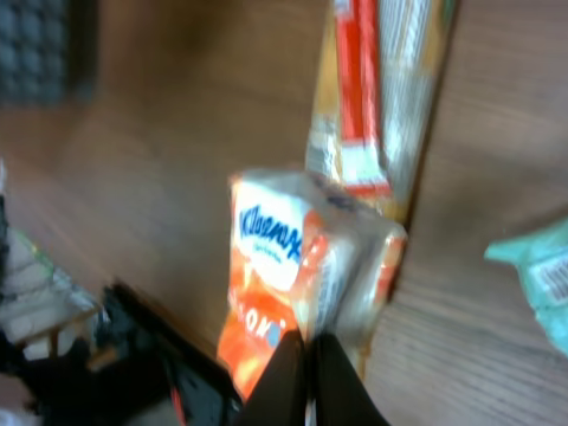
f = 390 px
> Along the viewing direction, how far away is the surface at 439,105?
The surface at 439,105 lies at roughly 25.1 cm from the camera.
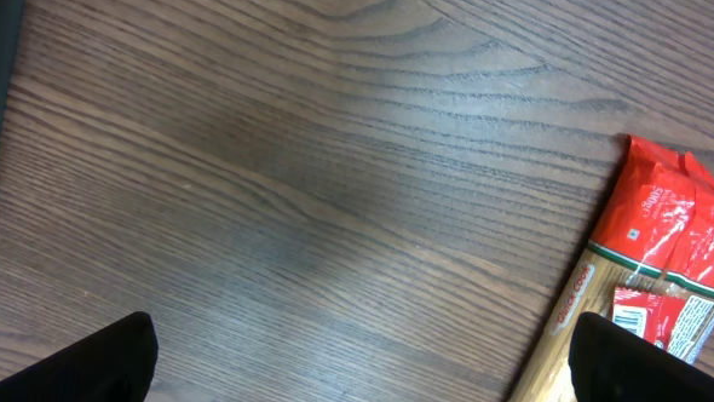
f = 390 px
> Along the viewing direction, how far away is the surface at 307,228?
The surface at 307,228 lies at roughly 24.4 cm from the camera.
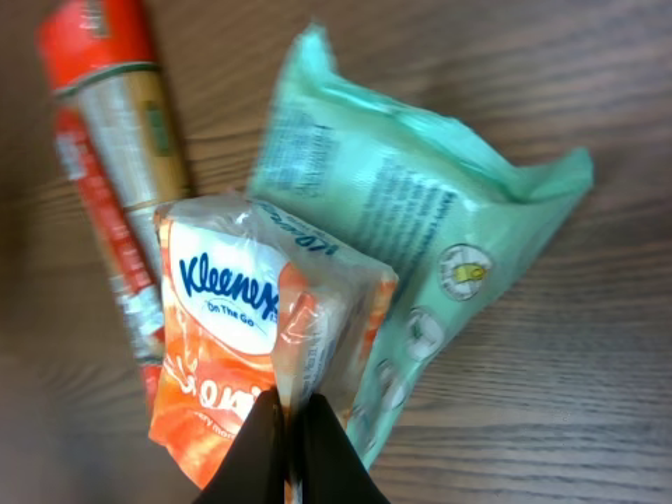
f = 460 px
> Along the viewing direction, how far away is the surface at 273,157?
The surface at 273,157 lies at roughly 12.0 cm from the camera.
